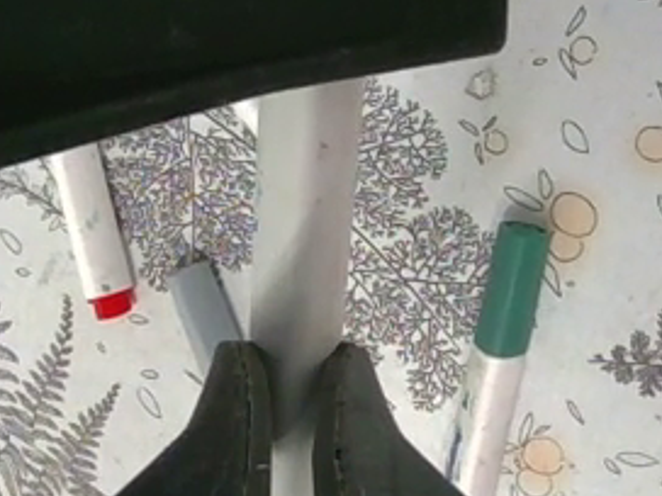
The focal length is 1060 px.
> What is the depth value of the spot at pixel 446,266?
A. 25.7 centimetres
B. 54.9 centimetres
A
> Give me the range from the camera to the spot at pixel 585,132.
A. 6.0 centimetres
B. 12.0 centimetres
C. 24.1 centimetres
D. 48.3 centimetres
C
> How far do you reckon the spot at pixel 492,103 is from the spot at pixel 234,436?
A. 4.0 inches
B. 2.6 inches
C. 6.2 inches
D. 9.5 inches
C
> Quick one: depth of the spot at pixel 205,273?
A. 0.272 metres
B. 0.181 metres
A
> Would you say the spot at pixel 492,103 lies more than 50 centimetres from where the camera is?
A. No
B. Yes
A
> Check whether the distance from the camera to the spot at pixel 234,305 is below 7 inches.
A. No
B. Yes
A
